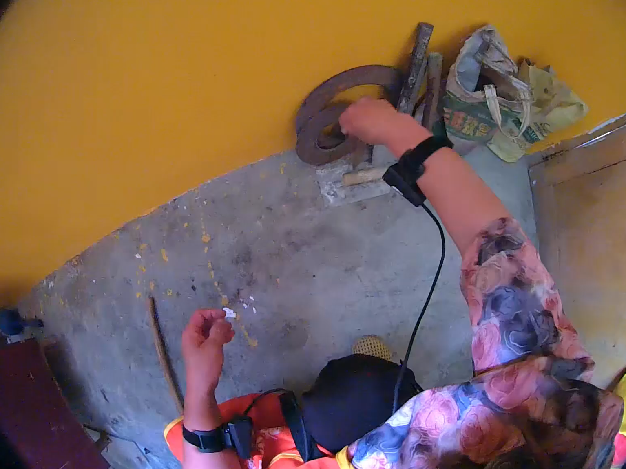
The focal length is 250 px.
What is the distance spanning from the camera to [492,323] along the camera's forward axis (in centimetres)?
16.0

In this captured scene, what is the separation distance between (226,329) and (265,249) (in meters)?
0.266

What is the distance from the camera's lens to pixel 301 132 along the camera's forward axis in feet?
1.517

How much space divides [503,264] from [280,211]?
48.4cm

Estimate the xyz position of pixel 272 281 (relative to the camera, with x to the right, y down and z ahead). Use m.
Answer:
(-0.095, 0.108, 0.570)

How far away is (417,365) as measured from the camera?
590 mm

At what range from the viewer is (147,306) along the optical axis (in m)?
0.540

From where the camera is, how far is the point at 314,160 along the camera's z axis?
1.817 feet

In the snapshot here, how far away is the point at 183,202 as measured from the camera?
0.568m

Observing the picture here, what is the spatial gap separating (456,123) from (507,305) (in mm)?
470

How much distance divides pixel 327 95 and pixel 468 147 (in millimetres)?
391

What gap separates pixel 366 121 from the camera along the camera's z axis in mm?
331

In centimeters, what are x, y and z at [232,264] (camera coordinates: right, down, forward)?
(-18.9, 7.0, 56.8)

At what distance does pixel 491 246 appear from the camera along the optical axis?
191 millimetres

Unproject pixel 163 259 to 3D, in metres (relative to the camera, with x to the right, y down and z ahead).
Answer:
(-0.383, 0.067, 0.557)

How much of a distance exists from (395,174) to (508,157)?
61.8cm

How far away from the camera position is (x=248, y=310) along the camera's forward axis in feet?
1.845

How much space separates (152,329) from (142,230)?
0.263 m
